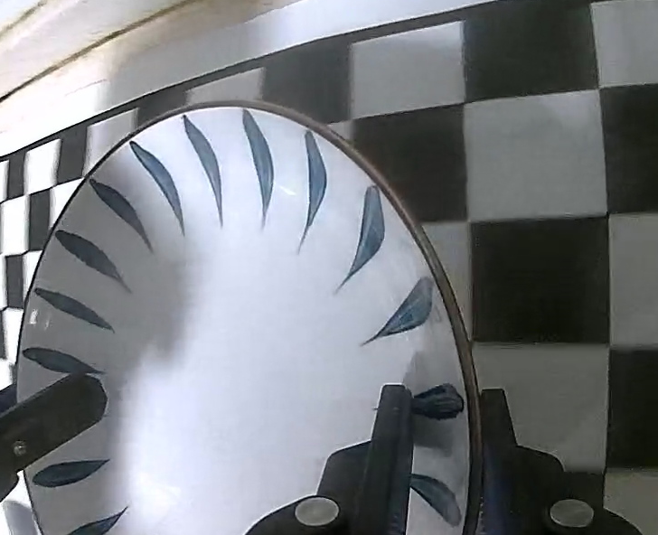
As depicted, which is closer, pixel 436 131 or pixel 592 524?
pixel 592 524

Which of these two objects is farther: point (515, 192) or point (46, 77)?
point (46, 77)

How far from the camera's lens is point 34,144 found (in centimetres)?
33.1

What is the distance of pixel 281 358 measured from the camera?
0.161m

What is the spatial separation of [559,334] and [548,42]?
9.0cm

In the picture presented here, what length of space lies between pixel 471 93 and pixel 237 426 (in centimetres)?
12.9

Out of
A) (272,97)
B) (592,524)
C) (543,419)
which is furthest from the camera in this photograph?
(272,97)

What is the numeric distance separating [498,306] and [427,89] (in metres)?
0.074

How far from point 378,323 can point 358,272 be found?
14 mm

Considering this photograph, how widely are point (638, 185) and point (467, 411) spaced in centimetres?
8.5

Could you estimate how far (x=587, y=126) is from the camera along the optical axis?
0.146m

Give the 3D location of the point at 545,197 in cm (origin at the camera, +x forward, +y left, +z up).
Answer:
(15.4, -6.3, 2.1)

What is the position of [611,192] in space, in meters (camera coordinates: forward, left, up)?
(0.142, -0.080, 0.022)

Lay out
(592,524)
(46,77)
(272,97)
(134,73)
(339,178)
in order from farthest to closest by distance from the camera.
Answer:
(46,77), (134,73), (272,97), (339,178), (592,524)

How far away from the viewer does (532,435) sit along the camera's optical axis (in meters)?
0.157

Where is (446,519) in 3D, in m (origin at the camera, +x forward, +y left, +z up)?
(0.114, -0.024, -0.057)

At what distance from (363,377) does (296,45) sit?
0.132 m

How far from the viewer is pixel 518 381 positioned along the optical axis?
0.159 m

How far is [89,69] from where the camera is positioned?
293 millimetres

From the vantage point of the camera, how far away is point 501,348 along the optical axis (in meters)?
0.162

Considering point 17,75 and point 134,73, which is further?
point 17,75

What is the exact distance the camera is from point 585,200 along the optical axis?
14.7 cm

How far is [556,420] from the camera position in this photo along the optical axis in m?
0.153
